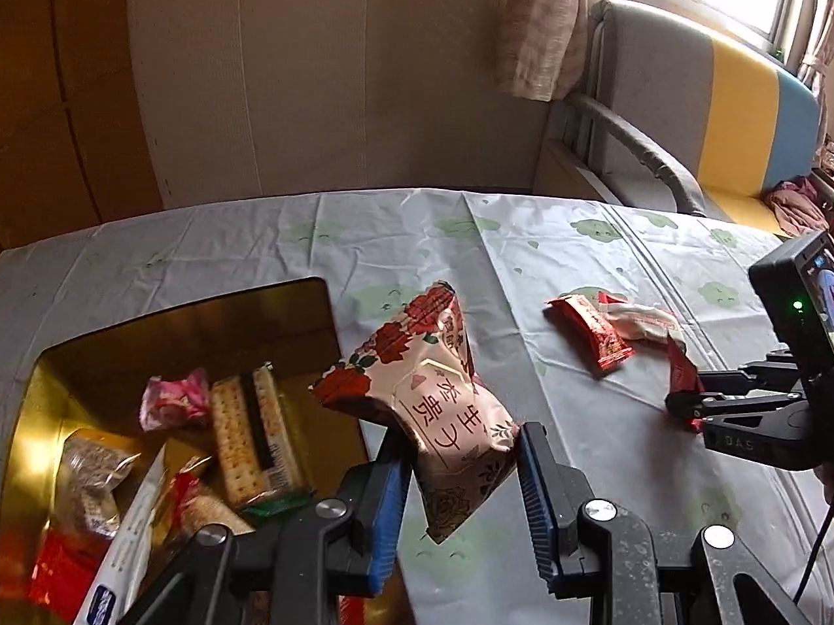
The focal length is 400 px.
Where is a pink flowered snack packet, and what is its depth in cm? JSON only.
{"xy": [427, 394], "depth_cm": 10.9}
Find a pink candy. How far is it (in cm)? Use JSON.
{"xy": [175, 401], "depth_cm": 21.2}
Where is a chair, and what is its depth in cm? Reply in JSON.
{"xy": [695, 100], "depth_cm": 94.4}
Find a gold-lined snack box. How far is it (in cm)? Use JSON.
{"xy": [191, 322], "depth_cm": 24.5}
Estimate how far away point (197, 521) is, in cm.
14.1
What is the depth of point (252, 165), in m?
1.188
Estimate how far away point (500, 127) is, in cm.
124.1
